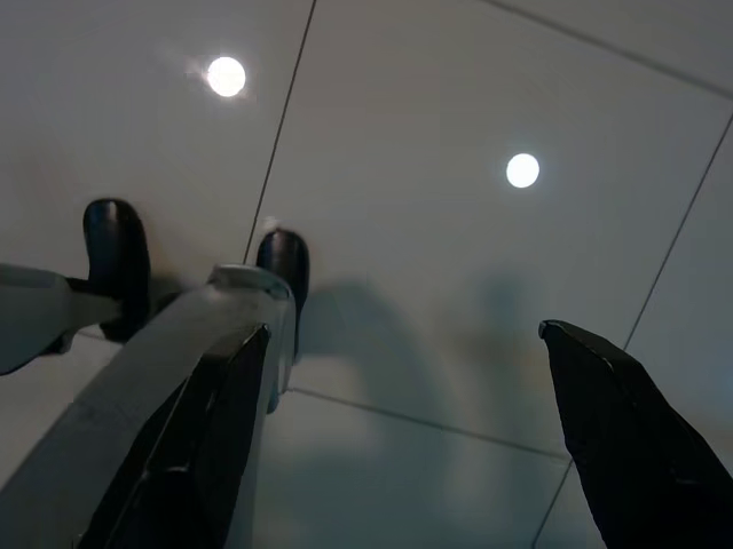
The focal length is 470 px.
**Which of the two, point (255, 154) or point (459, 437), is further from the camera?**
point (459, 437)

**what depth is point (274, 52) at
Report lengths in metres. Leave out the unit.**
0.593

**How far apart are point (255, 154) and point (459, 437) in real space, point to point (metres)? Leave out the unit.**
0.526

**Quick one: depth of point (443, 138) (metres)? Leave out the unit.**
0.622

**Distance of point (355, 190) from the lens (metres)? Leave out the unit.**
0.628

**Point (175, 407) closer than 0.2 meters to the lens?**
Yep

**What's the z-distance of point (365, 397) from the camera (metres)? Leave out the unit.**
0.700

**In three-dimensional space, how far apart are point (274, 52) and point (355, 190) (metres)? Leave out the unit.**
0.204

